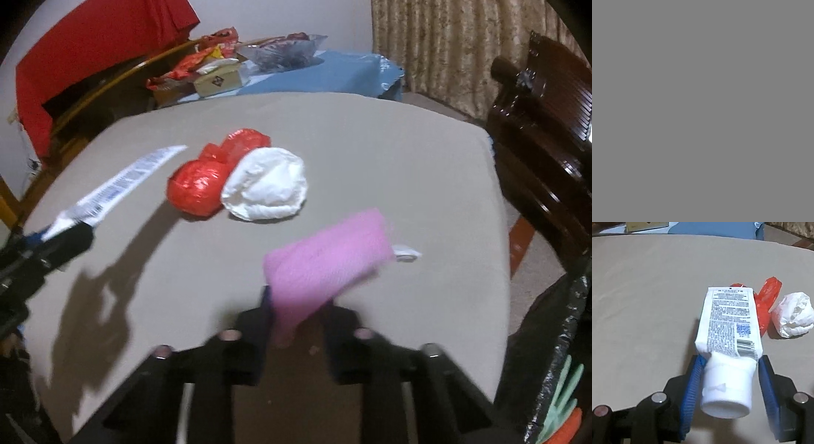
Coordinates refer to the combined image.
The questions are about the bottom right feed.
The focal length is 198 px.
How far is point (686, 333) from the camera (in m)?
0.23
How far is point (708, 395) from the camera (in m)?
0.10
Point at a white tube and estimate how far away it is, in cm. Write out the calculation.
Position in the image: (728, 327)
Edge pixels: (702, 354), (762, 349)
Size in pixels = sqrt((762 - 702)**2 + (354 - 349)**2) = 60 px
Actual size ~ 3.9 cm
Depth = focal length * actual size / size in pixels = 198 * 3.9 / 60 = 12.9 cm
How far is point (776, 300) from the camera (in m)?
0.29
